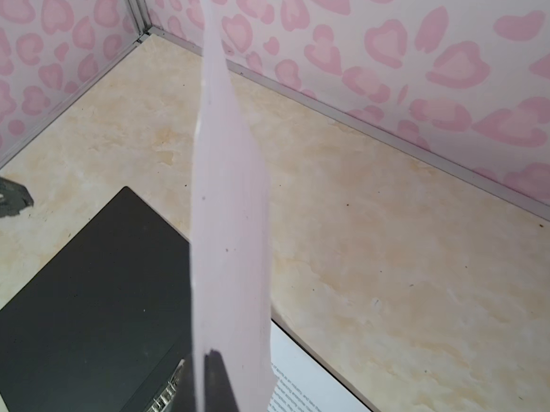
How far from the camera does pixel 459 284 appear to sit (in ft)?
1.49

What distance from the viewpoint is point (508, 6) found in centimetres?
37.7

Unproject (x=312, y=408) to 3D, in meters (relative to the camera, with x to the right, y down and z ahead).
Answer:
(0.035, 0.207, 0.379)

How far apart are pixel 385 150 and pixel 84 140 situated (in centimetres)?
52.8

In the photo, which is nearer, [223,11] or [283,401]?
[283,401]

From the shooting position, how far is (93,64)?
66.5 centimetres

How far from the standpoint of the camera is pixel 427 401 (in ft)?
1.30

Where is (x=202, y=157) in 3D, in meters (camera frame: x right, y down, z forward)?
(-0.020, -0.013, 0.086)

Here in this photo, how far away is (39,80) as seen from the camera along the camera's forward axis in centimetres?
57.2

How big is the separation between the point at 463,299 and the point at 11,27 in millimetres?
817

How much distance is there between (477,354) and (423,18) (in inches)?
14.45

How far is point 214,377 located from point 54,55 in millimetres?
751

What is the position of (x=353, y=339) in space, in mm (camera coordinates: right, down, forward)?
(87, 148, 420)

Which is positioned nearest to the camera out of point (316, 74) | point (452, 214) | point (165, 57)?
point (452, 214)

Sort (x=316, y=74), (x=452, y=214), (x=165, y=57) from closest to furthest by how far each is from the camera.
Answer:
(x=452, y=214) → (x=316, y=74) → (x=165, y=57)

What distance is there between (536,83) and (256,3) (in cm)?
37.9

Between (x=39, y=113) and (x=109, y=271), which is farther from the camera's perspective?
(x=39, y=113)

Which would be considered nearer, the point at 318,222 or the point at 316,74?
the point at 318,222

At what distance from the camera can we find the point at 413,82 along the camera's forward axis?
48.9 centimetres

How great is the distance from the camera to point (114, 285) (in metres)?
0.43

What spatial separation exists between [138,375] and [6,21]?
61.3 centimetres

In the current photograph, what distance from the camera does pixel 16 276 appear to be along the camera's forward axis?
1.401ft

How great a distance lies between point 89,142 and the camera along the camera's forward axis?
0.54 metres
